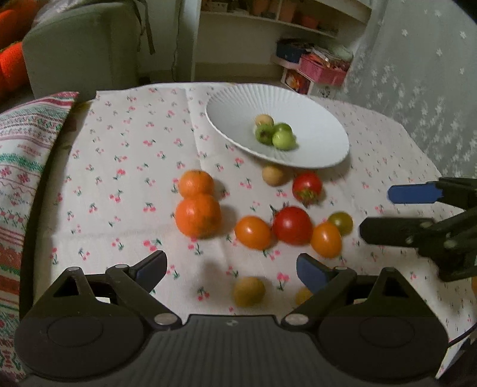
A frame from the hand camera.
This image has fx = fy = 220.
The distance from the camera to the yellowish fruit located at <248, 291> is 17 cm.
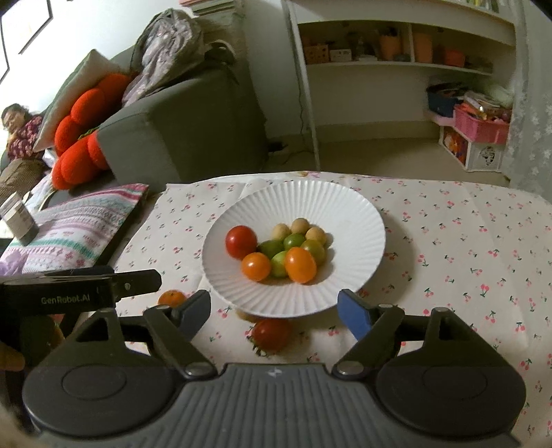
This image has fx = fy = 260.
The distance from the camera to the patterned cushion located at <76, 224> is 39 cm.
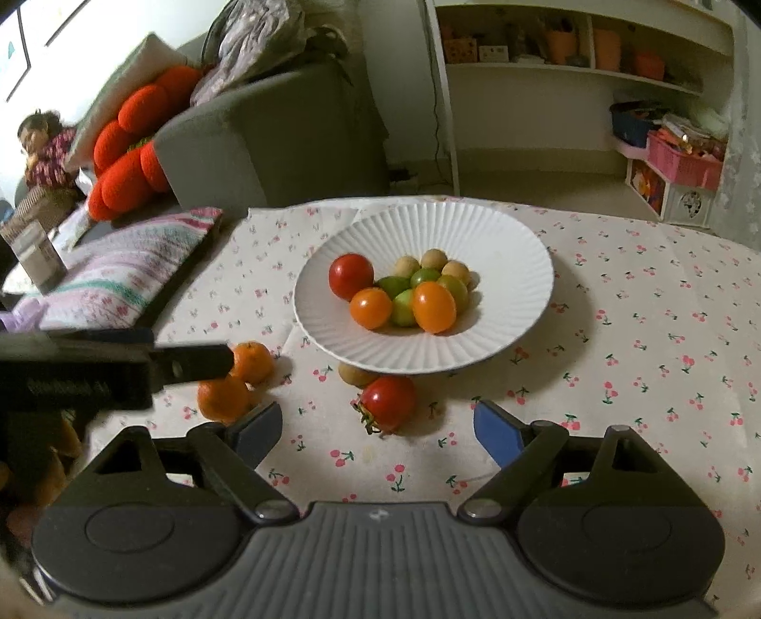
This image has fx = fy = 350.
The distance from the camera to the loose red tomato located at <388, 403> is 21 cm.
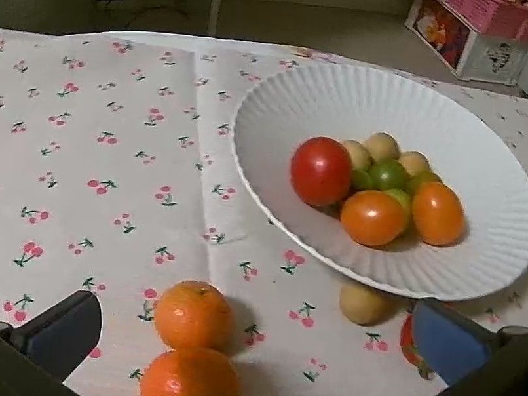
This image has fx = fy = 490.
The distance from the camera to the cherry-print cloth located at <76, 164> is 31 cm.
